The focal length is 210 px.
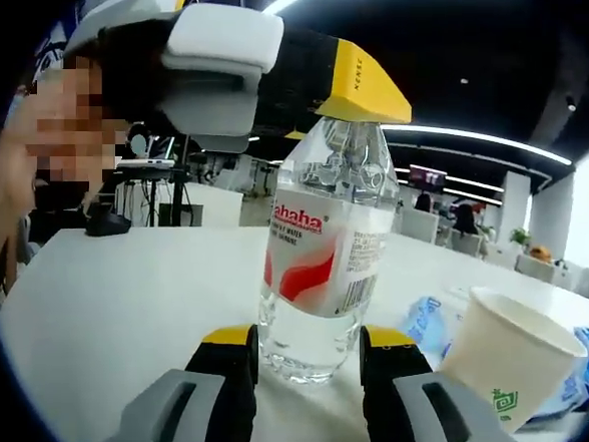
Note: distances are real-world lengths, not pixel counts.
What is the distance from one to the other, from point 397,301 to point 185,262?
0.957 feet

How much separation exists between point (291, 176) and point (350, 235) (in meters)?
0.031

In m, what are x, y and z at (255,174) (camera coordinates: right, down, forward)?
(-0.913, -1.093, 4.914)

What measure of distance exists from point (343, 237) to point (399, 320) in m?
0.188

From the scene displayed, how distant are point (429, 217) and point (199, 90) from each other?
228.4cm

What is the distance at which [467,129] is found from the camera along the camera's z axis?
274.6cm

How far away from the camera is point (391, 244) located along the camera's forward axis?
0.655 m

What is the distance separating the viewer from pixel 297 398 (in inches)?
3.72

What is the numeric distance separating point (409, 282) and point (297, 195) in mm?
334

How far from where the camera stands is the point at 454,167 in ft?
13.165

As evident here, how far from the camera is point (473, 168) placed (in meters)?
3.670

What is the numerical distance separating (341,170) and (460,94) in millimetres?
3719

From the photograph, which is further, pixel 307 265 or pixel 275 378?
pixel 275 378

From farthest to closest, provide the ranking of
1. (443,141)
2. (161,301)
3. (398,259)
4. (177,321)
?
(443,141)
(398,259)
(161,301)
(177,321)

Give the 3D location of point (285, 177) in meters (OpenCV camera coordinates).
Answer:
(-0.003, -0.017, 0.084)

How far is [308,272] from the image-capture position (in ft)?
0.257

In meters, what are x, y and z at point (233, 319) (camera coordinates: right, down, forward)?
(-0.054, 0.086, 0.168)

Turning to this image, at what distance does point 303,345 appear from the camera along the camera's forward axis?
0.085 m

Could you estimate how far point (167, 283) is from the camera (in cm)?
19.8

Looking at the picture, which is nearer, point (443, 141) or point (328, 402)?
point (328, 402)

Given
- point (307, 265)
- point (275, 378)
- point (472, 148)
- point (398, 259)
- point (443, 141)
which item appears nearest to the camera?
point (307, 265)

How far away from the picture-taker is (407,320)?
0.166 m
